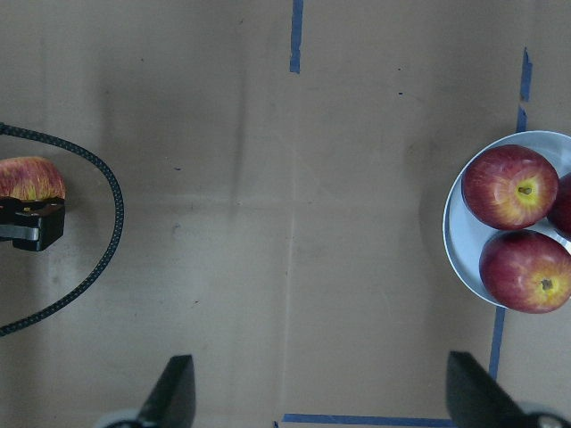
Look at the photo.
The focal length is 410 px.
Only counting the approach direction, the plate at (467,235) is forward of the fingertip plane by 270 mm.
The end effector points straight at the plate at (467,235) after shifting 171 mm right and 9 mm up.
